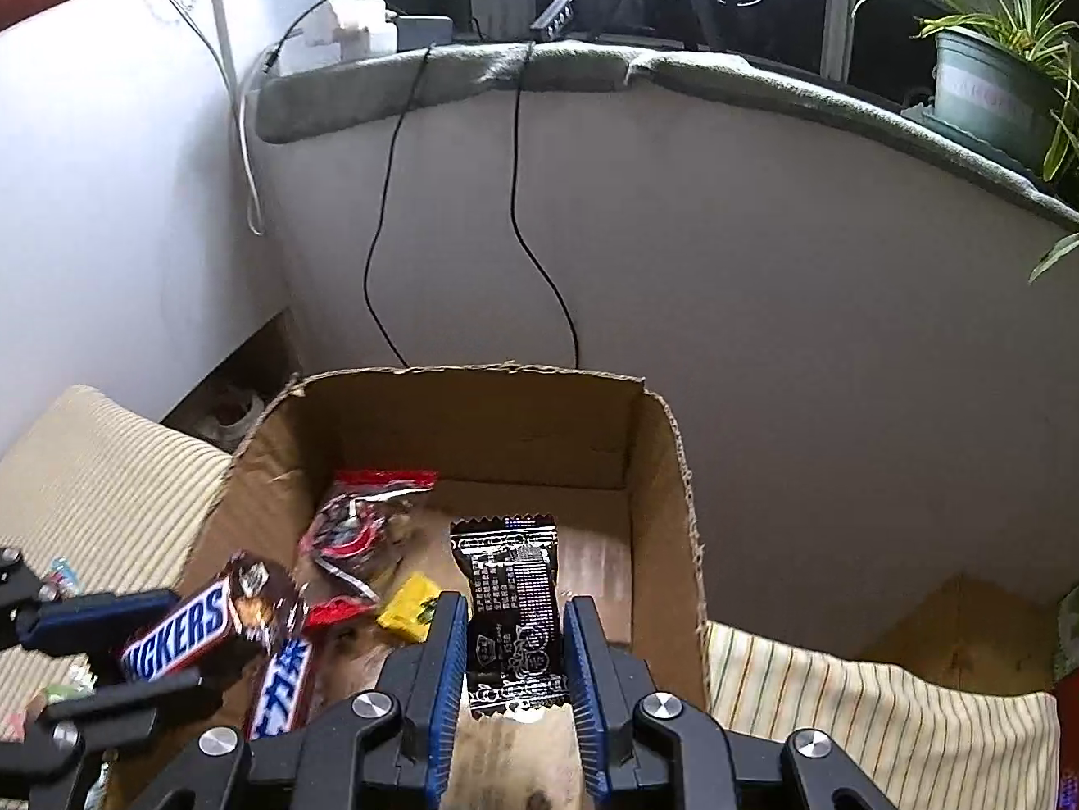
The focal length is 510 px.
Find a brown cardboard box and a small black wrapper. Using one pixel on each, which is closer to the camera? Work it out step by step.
Brown cardboard box: pixel (581, 447), depth ≈ 22.5 cm
Small black wrapper: pixel (508, 557), depth ≈ 12.6 cm
Compare the depths: 12.6 < 22.5
Closer to the camera: small black wrapper
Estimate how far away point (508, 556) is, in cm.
12.6
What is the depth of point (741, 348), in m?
0.406
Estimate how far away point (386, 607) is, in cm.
20.2
